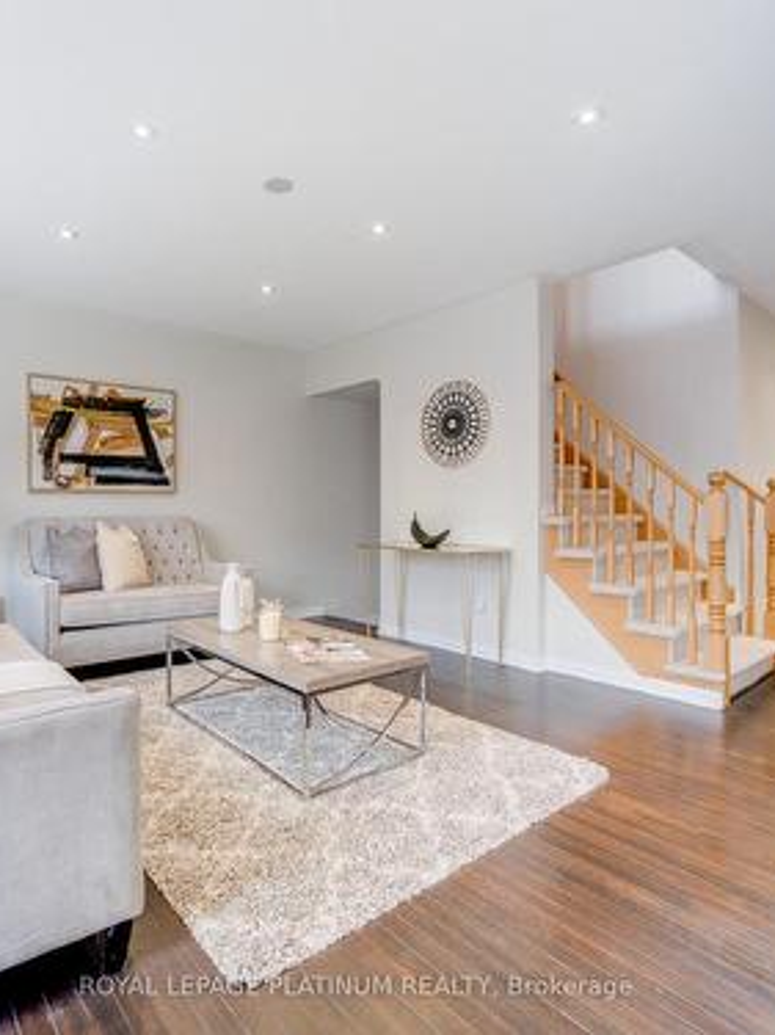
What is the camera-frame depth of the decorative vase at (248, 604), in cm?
297.5
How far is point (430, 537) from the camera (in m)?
4.373
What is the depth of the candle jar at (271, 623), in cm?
276.4
